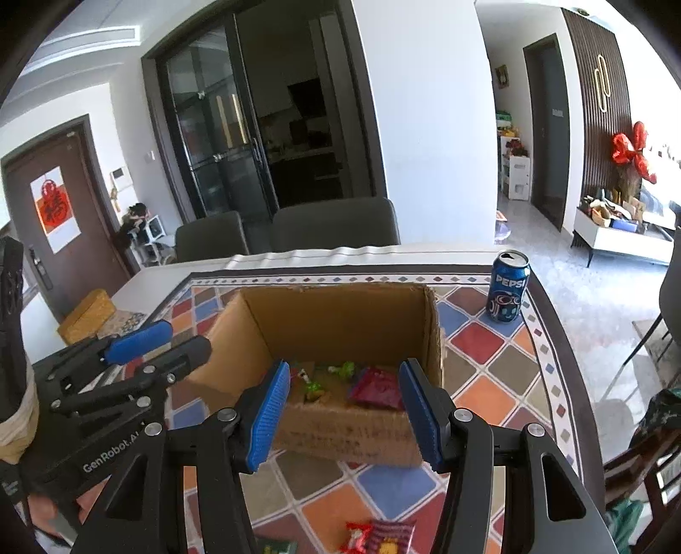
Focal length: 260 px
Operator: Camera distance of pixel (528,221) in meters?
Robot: 2.24 meters
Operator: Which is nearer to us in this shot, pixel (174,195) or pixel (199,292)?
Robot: pixel (199,292)
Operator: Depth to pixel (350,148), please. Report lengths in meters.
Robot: 1.37 meters
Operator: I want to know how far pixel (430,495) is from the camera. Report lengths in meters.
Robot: 0.21 meters
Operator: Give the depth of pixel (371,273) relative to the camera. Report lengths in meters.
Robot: 0.57 meters
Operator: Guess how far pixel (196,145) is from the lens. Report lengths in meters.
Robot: 1.45 meters
